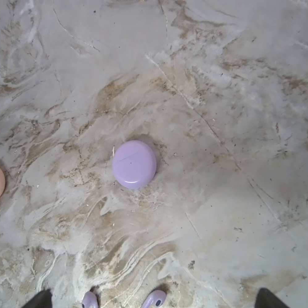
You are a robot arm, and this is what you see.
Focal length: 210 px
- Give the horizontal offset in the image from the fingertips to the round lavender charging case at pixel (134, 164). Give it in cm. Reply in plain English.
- Close to 1.8 centimetres to the left.
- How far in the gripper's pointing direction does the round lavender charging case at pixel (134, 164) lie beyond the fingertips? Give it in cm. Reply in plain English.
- 14.3 centimetres ahead.
